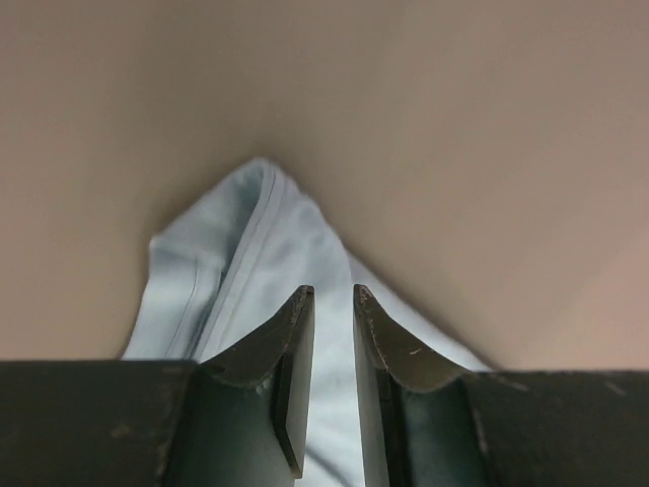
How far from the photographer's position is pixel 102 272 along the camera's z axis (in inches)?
6.72

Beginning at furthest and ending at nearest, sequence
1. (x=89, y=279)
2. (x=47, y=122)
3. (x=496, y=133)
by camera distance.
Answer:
1. (x=496, y=133)
2. (x=89, y=279)
3. (x=47, y=122)

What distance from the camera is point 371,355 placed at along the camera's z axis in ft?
0.275

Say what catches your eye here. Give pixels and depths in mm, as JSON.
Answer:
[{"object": "blue-grey shirt", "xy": [244, 255], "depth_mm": 169}]

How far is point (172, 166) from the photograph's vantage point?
16.3 cm

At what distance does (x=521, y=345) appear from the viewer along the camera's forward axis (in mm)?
258

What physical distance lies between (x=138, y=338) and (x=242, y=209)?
0.260 feet

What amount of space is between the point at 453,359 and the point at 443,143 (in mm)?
128

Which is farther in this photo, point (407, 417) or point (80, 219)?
point (80, 219)

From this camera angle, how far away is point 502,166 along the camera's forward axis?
20.4cm

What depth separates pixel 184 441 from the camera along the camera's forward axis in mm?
32

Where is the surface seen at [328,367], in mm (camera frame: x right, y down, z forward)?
(-1, 68, 218)

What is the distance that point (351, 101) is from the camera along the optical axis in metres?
0.172

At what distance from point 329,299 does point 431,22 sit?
135 millimetres

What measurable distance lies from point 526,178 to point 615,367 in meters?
0.182

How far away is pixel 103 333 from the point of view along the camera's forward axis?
18.1 cm

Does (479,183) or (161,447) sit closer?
(161,447)

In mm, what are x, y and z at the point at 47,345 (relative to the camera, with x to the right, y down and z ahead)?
(-127, 46, 176)
